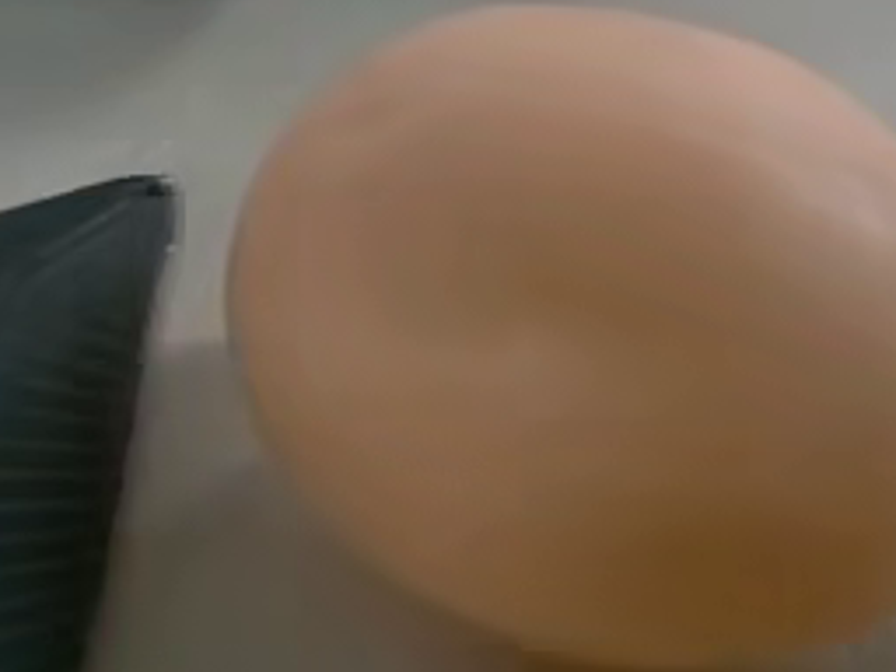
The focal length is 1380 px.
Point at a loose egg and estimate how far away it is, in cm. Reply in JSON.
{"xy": [628, 327], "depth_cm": 8.0}
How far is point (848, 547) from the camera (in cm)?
8.0
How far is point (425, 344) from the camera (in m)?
0.082
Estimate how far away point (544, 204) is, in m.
0.082
